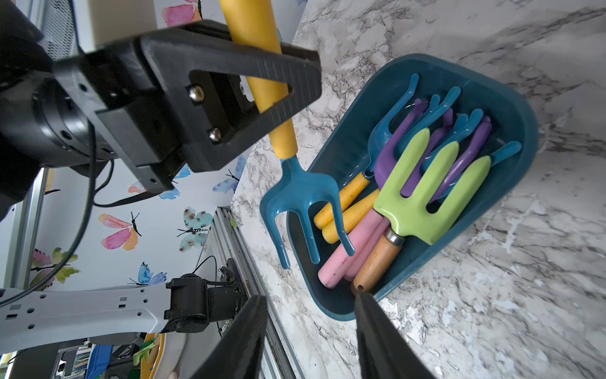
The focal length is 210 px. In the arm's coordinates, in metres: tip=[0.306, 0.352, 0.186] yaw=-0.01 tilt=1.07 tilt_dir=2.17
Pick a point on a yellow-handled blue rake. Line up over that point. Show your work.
Yellow-handled blue rake: at (300, 193)
Where the gripper would land: (435, 288)
Offset right in the picture ≈ -0.031 m
Offset up in the picture ≈ 0.064 m
Picture right, in the arm's axes = (cos(yaw), sin(yaw)) = (cos(-0.01), sin(-0.01)) = (1.000, -0.010)
Picture up, in the arm's axes = (-sin(yaw), cos(yaw)) = (0.010, 1.000)
Move = offset right · picture right + offset up · picture up = -0.031 · (1.000, -0.010) + 0.064 · (0.010, 1.000) = (-0.030, 0.064) m
Goal = tip + move = (0.306, 0.352) + (-0.030, 0.064) = (0.276, 0.416) m
Distance to move = √((-0.030)² + 0.064²) = 0.071 m
Lined up already (within 0.02 m)? 0.071 ≥ 0.02, so no
